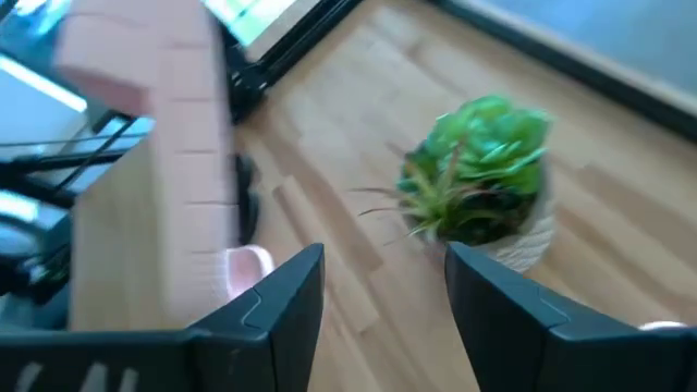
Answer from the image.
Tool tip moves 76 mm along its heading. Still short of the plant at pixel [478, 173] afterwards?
Yep
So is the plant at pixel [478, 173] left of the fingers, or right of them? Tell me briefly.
Right, I think.
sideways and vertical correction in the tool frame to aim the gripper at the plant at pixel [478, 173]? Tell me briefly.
You'd move 82 mm right and 22 mm down.
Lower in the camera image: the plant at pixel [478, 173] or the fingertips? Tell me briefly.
The fingertips are lower in the camera image.
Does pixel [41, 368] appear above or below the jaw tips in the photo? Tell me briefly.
In the photo, pixel [41, 368] is below the jaw tips.
